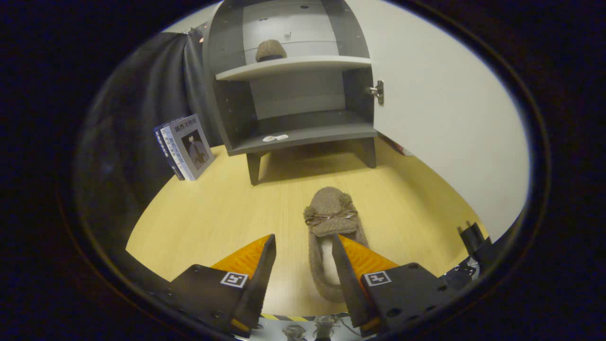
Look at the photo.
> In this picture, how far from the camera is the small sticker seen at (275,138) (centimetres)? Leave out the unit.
34
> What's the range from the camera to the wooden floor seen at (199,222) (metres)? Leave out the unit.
0.29
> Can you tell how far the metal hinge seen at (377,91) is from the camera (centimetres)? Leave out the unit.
25
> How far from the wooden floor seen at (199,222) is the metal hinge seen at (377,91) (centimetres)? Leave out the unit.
52
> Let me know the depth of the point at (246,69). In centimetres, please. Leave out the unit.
21
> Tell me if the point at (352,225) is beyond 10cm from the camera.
Yes
